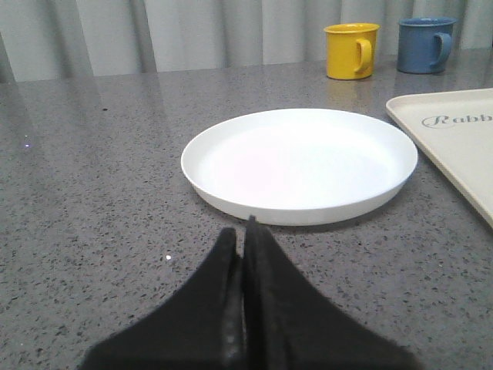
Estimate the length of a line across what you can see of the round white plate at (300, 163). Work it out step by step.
Physical size ≈ 17.0 cm
Edge pixels: (181, 167), (415, 167)
Apparent size = 415 − 181 = 234 px
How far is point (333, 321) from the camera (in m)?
0.069
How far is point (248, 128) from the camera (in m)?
0.389
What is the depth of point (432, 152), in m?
0.301
